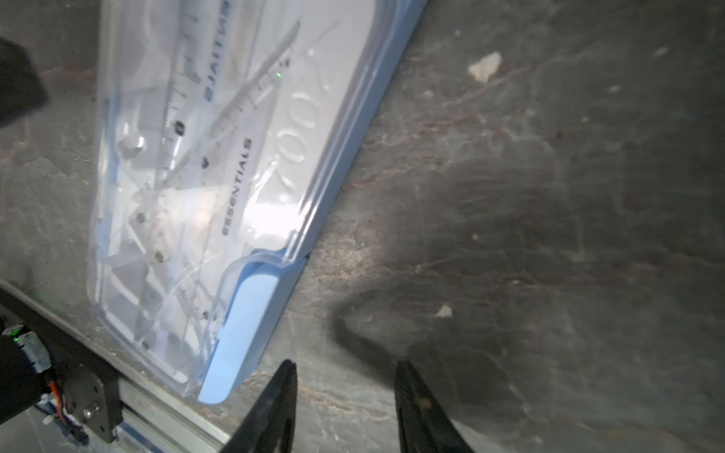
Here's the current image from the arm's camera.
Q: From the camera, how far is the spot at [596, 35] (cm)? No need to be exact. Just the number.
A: 6
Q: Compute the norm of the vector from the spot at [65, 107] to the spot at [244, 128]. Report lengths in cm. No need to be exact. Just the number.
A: 15
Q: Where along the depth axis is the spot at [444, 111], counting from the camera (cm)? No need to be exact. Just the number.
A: 8
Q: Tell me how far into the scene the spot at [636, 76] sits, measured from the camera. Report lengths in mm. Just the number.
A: 60
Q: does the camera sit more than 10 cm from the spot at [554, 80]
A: nope
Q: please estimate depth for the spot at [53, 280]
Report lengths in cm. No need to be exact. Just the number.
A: 21
